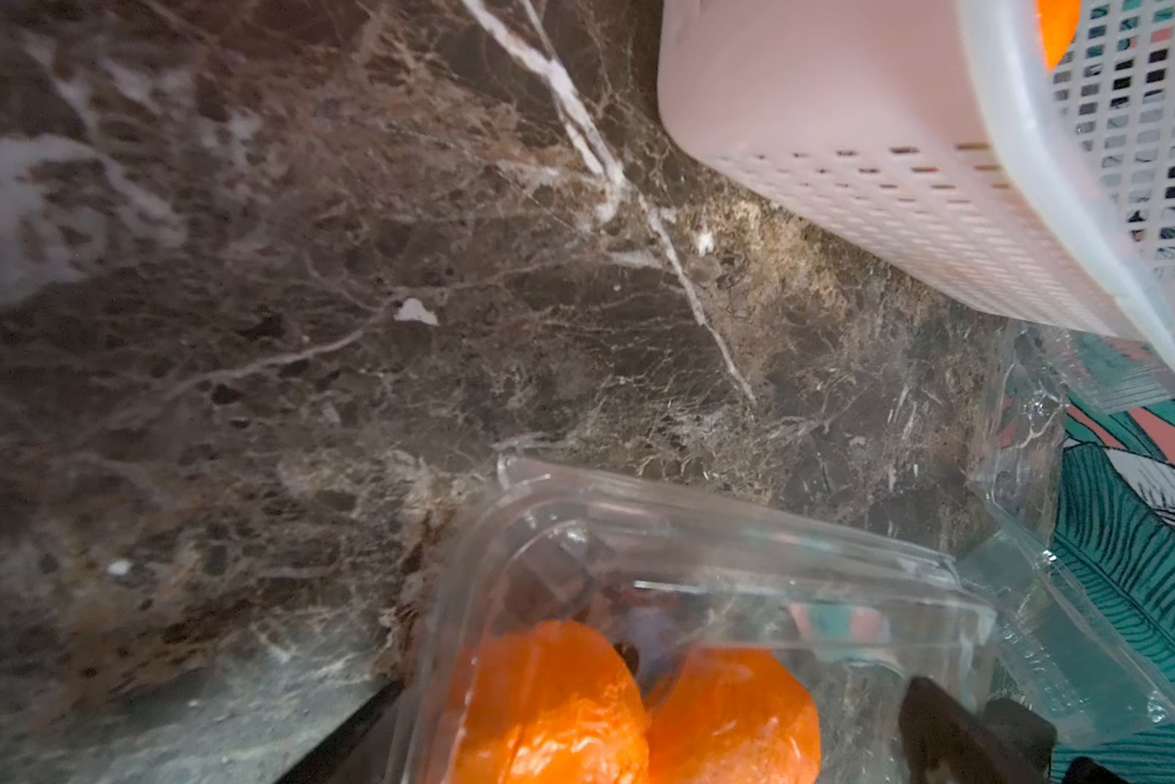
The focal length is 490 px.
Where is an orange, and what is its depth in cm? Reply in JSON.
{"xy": [548, 779], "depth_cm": 10.3}
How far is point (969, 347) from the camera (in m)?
0.34
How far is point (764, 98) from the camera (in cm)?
11.2
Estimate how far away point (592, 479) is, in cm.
15.4
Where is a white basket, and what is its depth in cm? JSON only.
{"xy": [884, 114], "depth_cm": 9.5}
